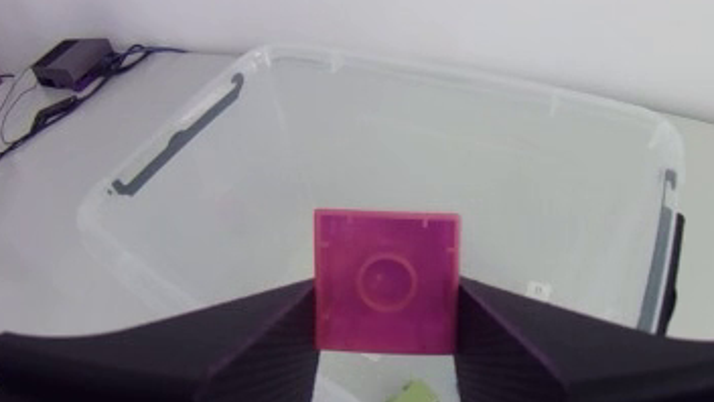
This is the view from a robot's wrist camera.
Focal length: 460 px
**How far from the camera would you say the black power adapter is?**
~29.4 in.

